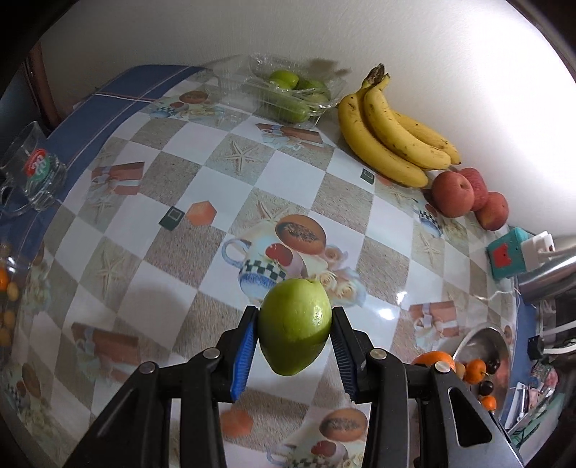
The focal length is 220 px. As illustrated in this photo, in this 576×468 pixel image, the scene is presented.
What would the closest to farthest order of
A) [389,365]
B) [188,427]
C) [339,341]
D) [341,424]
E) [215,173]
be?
[188,427] < [389,365] < [339,341] < [341,424] < [215,173]

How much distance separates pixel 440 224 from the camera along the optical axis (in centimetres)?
27.9

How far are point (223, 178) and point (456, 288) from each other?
13.22 inches

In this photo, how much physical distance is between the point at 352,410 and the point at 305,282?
0.164 metres

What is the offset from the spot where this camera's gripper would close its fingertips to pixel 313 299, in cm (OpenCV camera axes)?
(1.1, -1.3, -2.8)

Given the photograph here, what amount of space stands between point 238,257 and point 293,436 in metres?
0.179

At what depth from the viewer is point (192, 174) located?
0.220 meters

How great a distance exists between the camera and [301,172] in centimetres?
24.9

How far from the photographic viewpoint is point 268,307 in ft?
0.334

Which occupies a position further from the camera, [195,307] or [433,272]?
[433,272]

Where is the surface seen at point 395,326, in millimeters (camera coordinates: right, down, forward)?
(112, 79, 211)

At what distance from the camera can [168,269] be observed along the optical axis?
0.184 m

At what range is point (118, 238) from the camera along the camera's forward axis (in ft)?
0.592

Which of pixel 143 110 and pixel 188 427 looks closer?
pixel 188 427

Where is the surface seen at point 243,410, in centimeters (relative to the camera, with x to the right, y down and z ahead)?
(-4.2, 13.8, 15.5)

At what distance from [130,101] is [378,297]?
0.510 meters

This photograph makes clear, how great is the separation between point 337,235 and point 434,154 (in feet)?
0.638

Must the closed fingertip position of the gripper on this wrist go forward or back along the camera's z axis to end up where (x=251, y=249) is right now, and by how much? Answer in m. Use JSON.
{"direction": "forward", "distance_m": 0.078}

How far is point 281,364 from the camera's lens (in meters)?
0.097

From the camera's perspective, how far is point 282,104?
0.828 feet

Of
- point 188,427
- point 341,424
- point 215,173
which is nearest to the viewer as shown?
point 188,427

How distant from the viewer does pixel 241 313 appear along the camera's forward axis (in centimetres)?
18.7

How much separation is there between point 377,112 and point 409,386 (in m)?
0.300

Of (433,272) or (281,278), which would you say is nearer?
(281,278)

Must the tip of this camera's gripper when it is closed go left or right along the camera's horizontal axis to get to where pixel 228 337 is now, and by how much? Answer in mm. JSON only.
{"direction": "left", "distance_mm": 26}

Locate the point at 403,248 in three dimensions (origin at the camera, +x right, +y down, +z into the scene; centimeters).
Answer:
(13.4, -0.6, 24.4)

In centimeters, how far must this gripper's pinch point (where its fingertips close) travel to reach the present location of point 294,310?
3.4
